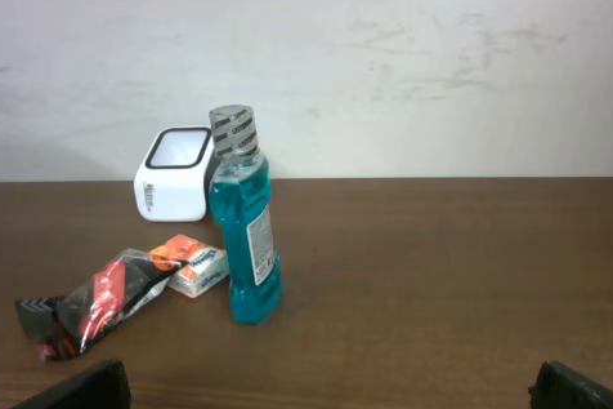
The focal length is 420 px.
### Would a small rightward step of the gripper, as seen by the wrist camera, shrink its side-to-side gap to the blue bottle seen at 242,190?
No

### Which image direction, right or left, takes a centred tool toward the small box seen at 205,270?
Left

